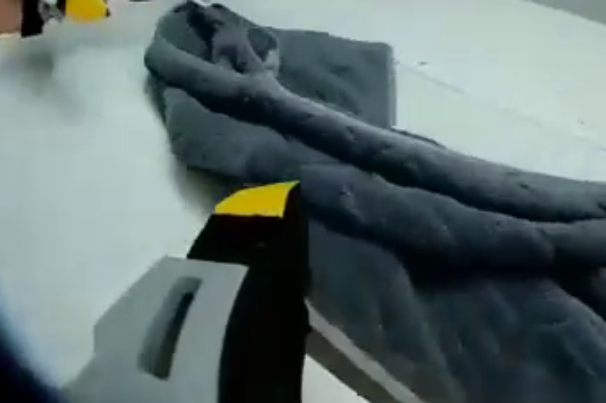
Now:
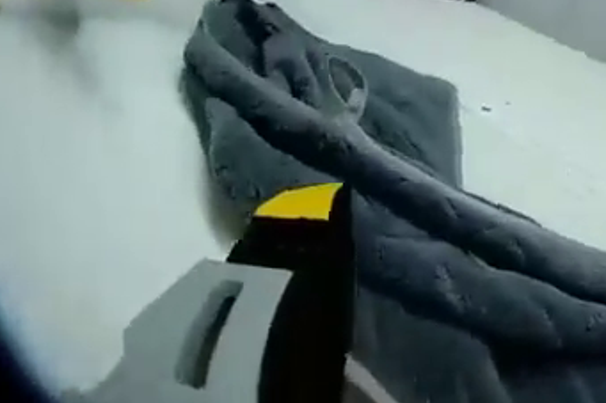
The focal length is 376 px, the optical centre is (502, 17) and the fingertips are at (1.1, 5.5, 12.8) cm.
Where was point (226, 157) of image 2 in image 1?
[180, 127]
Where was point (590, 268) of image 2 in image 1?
[500, 183]
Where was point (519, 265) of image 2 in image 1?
[421, 180]
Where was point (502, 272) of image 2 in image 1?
[403, 188]
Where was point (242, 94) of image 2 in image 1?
[190, 77]
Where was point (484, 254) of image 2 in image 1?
[387, 175]
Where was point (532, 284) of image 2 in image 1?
[433, 199]
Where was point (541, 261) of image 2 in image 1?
[441, 178]
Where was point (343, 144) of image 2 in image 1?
[264, 97]
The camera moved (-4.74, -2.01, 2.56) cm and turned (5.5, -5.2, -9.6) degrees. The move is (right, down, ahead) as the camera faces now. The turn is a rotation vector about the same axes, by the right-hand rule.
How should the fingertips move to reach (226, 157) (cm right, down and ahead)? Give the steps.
Match in image 1: (180, 127)
Lens distortion: too large to triangulate
Depth: about 13.6 cm
Right of the camera: about -13.3 cm
Down from the camera: about 6.8 cm
From the fingertips = (right, down, depth) - fingertips = (-13.3, 6.8, 13.6) - (1.1, 5.5, 12.8) = (-14.4, 1.3, 0.8) cm
Would the fingertips close on that exact spot? no
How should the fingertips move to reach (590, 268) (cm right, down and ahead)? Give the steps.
Match in image 1: (500, 183)
Lens distortion: too large to triangulate
Depth: about 14.8 cm
Right of the camera: about 4.3 cm
Down from the camera: about 12.2 cm
From the fingertips = (right, down, depth) - fingertips = (4.3, 12.2, 14.8) - (1.1, 5.5, 12.8) = (3.2, 6.7, 2.0) cm
Would the fingertips close on that exact spot? no
